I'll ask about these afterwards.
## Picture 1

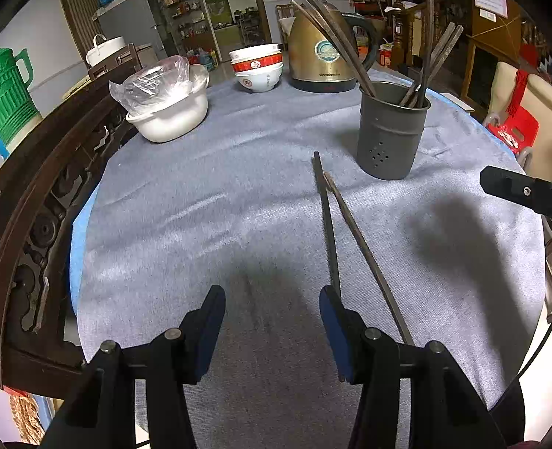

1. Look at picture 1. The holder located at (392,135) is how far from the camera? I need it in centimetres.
20 cm
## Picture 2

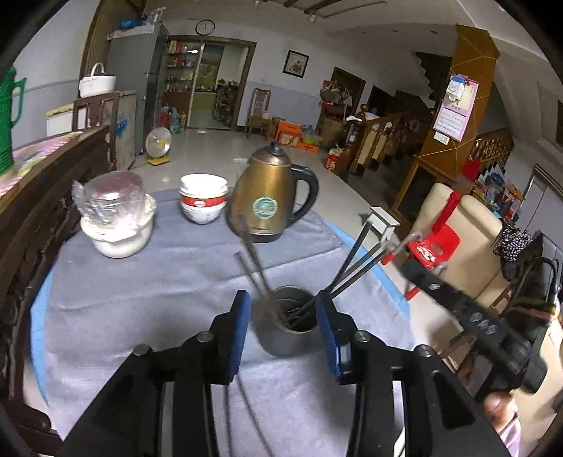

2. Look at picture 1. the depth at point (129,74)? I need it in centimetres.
53 cm
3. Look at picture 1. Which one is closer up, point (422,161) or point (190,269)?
point (190,269)
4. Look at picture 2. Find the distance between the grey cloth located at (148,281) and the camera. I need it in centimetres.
36 cm
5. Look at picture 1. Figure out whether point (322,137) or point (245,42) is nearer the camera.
point (322,137)
